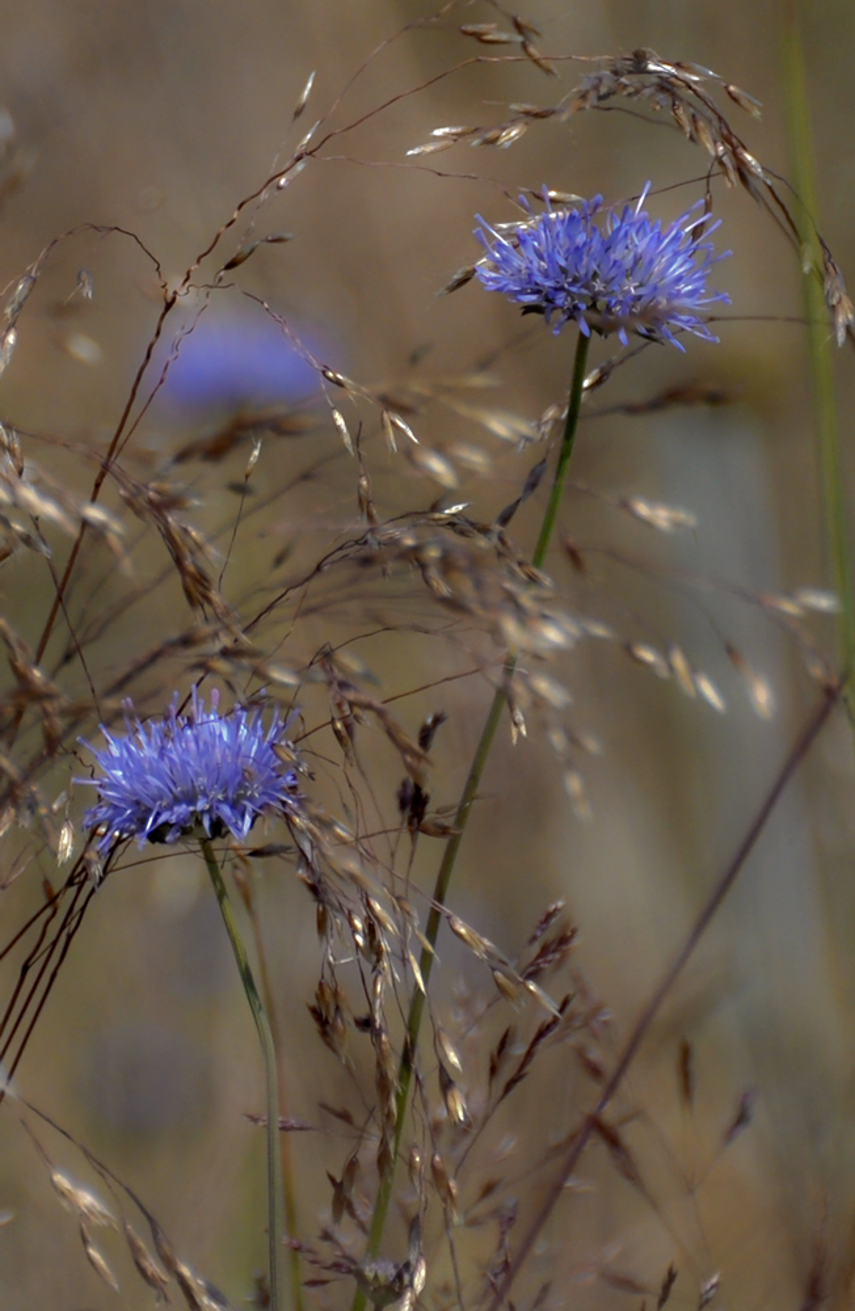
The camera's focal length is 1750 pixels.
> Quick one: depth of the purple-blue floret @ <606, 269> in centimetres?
~19.1cm
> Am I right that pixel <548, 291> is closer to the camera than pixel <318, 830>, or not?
no
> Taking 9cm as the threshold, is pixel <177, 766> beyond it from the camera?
yes
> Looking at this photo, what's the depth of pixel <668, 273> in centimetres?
~19.3cm
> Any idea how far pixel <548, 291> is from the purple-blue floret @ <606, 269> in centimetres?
~0.7cm
